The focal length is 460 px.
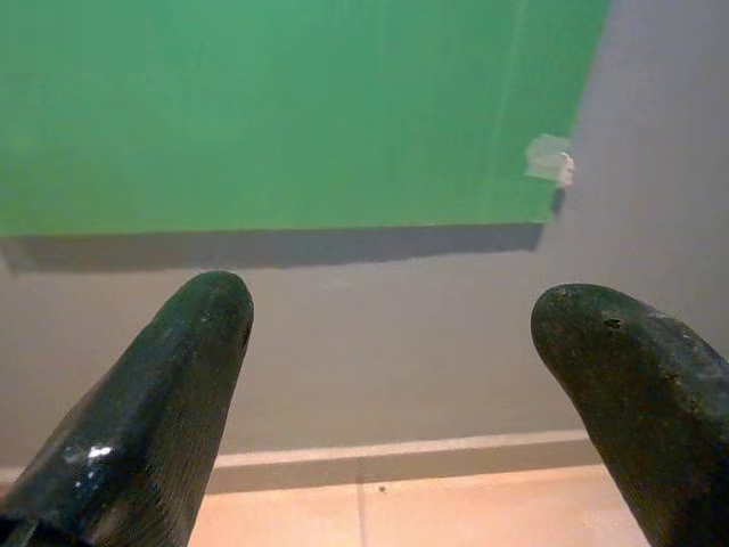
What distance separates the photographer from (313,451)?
773 millimetres

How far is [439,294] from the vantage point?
22.30 inches

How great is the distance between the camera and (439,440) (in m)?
0.77

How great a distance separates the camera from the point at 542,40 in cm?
39.2

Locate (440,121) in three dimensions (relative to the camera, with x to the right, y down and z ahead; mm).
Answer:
(70, -135, 426)

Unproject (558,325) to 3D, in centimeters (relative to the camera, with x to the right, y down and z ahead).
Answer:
(3.8, 1.1, 9.1)

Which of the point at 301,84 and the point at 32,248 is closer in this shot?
the point at 301,84

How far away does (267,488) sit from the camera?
806 mm

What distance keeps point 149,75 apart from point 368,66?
0.19 metres

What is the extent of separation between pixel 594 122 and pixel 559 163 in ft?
0.16

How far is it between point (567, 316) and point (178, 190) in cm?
43.6

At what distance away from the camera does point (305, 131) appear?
42.5 cm

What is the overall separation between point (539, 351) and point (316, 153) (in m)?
0.37

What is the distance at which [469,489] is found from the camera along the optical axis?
0.79 m

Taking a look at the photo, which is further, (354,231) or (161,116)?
(354,231)

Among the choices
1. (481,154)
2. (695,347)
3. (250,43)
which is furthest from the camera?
(481,154)

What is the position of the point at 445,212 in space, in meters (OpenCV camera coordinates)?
(0.085, -0.057, 0.485)

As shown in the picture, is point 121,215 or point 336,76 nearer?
point 336,76

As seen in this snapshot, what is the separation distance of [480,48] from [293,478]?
717mm

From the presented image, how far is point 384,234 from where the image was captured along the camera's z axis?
1.666 feet

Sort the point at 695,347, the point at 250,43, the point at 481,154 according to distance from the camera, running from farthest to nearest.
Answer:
the point at 481,154 → the point at 250,43 → the point at 695,347

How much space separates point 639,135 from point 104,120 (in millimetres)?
507

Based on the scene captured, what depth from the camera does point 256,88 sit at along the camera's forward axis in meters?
0.40
